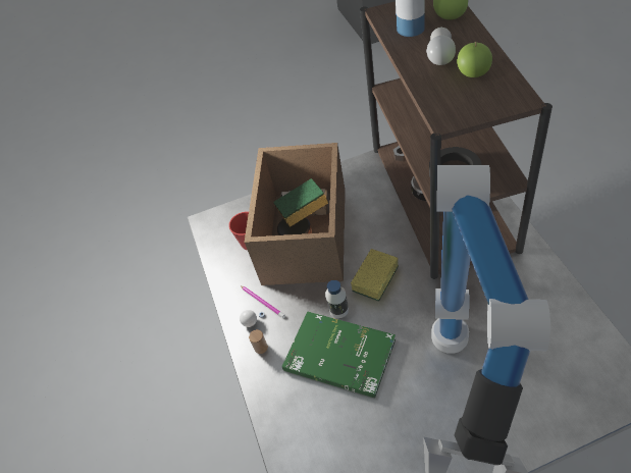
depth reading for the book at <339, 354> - 1.29 m.
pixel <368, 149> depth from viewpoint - 2.61 m.
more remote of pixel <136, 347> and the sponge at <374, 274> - Pixel <136, 347>.
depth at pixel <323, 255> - 1.36 m.
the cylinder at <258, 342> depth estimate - 1.31 m.
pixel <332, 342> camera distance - 1.32 m.
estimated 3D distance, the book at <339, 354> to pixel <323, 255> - 0.22 m.
